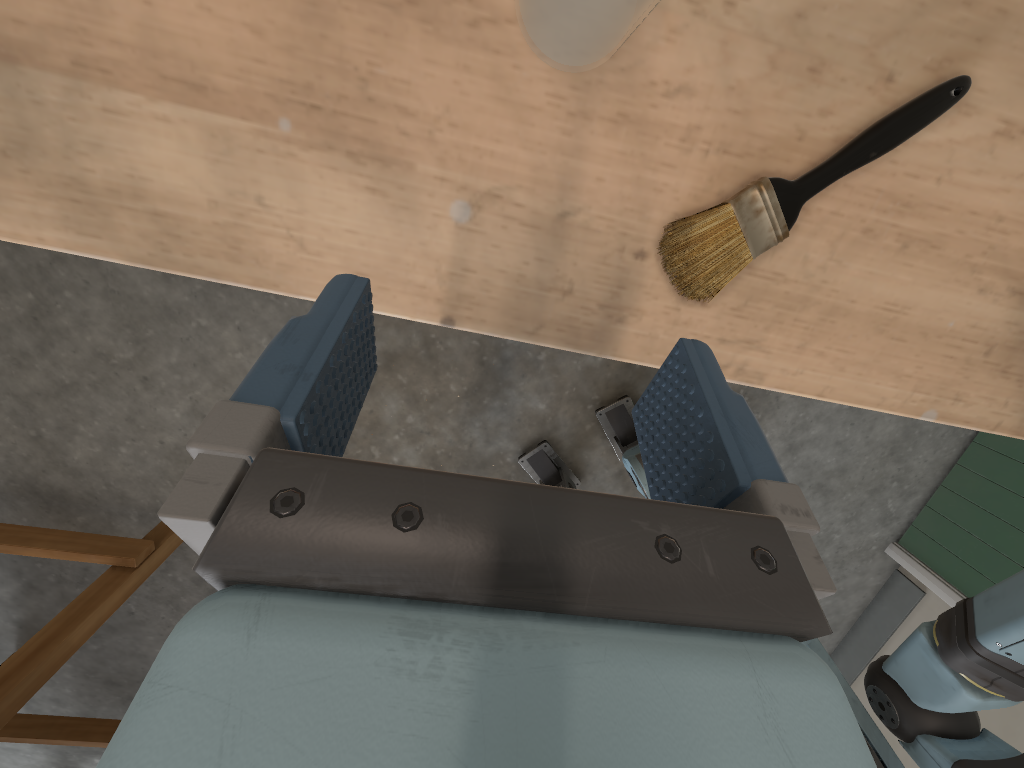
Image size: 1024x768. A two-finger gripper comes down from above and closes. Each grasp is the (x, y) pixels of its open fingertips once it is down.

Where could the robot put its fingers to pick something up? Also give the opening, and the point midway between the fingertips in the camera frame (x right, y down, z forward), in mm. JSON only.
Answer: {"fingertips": [[750, 166], [771, 255]], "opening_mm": 63, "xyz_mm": [172, -118, 269]}

